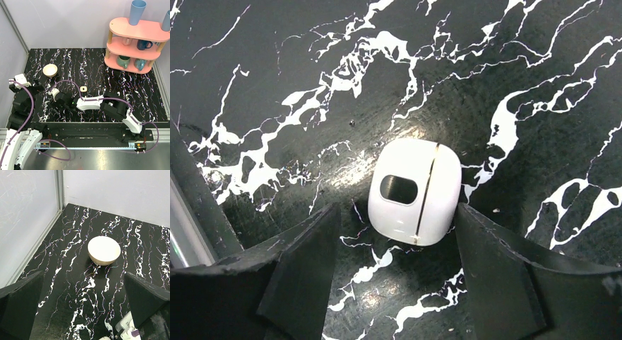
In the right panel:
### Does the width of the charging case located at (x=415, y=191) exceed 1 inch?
Yes

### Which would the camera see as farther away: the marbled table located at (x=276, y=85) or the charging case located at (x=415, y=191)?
The marbled table

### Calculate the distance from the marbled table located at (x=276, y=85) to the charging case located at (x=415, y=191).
4.6 inches

